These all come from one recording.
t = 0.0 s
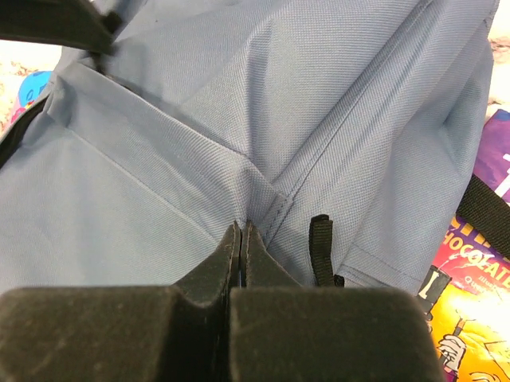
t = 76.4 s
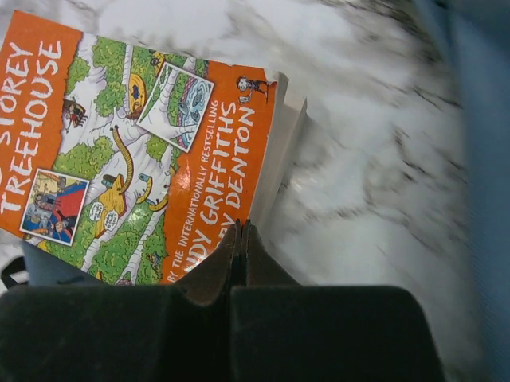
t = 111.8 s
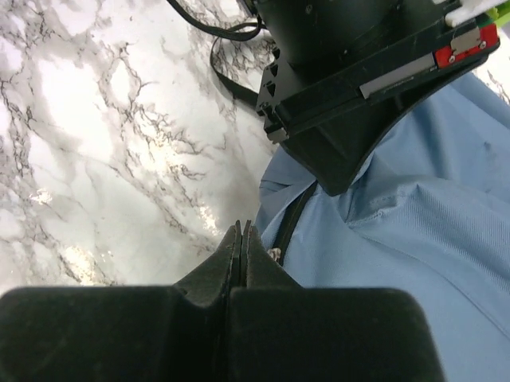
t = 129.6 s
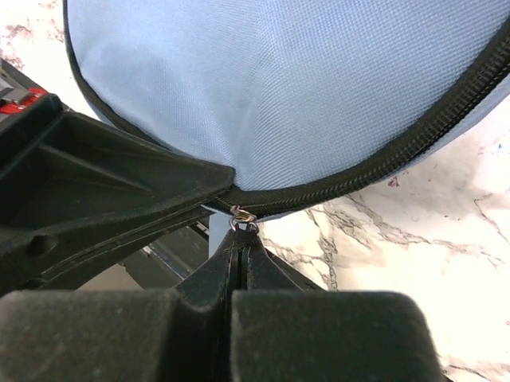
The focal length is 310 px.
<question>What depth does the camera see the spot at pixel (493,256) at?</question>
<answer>around 19.8 cm</answer>
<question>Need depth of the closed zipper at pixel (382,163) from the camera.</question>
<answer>around 11.3 cm</answer>
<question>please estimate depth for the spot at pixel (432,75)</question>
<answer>around 10.3 cm</answer>
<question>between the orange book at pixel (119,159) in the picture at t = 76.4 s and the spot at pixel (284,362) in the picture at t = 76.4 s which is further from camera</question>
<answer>the orange book at pixel (119,159) in the picture at t = 76.4 s</answer>
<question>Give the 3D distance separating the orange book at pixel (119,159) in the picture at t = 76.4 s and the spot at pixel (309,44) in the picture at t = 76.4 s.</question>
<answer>around 13.0 cm</answer>
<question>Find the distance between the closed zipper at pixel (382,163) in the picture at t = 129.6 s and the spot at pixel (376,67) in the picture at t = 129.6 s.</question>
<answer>around 3.4 cm</answer>
